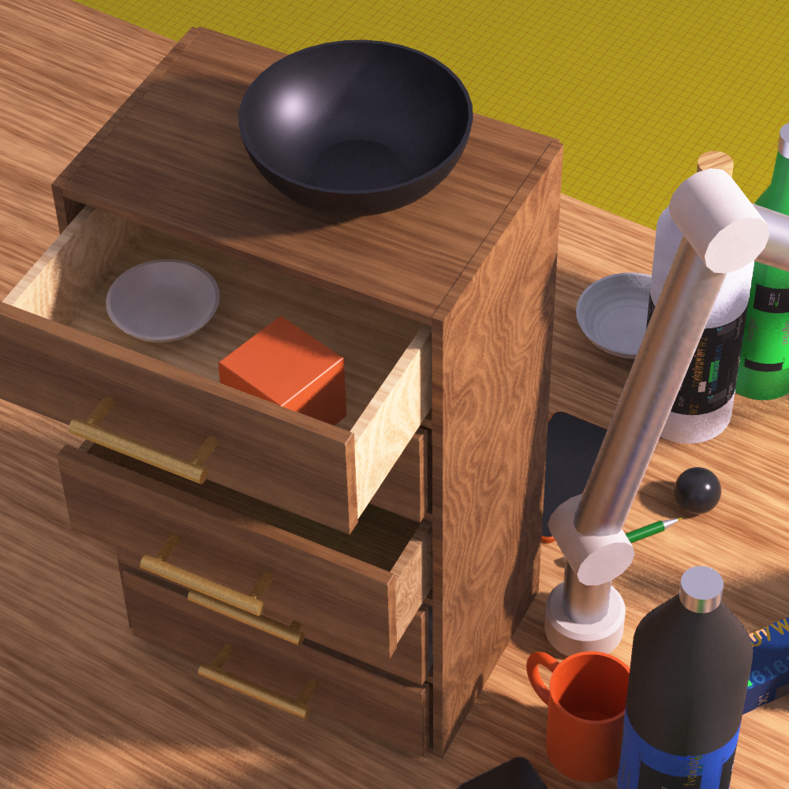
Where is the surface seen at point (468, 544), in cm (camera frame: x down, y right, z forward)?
(11.5, 5.6, 167.2)

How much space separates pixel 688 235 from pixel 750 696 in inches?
17.68

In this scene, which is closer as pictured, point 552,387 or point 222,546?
point 222,546

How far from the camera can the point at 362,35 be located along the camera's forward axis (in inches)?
143.65

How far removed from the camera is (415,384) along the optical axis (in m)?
1.472

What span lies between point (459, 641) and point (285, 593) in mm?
181

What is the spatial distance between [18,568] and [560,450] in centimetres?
50.7

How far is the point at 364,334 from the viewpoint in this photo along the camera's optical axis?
156.6 centimetres

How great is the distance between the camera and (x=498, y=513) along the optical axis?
172.2cm

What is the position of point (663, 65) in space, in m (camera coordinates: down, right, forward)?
(-0.538, 0.440, 3.585)

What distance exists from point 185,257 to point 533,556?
1.461ft

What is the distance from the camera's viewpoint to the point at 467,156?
1542 millimetres

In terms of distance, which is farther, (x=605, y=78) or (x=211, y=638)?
(x=605, y=78)

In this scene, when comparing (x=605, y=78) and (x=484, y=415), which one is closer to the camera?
(x=484, y=415)

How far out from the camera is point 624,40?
142.91 inches

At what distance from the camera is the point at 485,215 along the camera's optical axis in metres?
1.501

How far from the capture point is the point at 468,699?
72.21 inches
